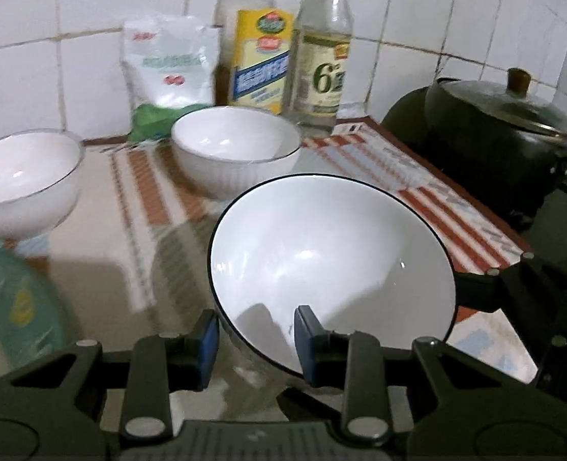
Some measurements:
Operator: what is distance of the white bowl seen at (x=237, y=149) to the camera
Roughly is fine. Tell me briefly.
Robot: 15 in.
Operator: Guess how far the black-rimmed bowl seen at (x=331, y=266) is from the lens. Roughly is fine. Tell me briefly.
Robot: 8 in or so.
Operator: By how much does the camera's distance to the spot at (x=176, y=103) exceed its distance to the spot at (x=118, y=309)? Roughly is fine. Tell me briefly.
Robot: Close to 7 in.
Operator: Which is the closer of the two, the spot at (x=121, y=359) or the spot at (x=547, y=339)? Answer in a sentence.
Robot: It looks like the spot at (x=121, y=359) is nearer.
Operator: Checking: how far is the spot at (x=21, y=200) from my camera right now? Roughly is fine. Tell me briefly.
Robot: Somewhere near 8 in.
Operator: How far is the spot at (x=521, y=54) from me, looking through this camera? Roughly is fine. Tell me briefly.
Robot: Looks like 28 in.
